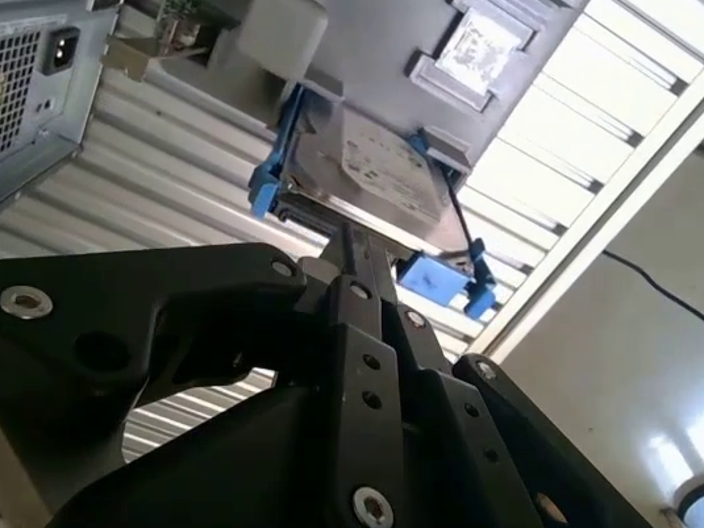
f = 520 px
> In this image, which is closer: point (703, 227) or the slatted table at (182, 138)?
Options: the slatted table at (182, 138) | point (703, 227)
the slatted table at (182, 138)
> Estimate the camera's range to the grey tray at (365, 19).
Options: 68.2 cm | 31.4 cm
31.4 cm
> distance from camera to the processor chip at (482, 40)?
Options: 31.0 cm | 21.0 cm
31.0 cm
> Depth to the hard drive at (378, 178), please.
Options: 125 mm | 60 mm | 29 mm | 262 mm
262 mm
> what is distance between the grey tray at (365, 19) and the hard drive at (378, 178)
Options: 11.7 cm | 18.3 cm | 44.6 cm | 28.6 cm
11.7 cm
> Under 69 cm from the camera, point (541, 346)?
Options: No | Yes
No
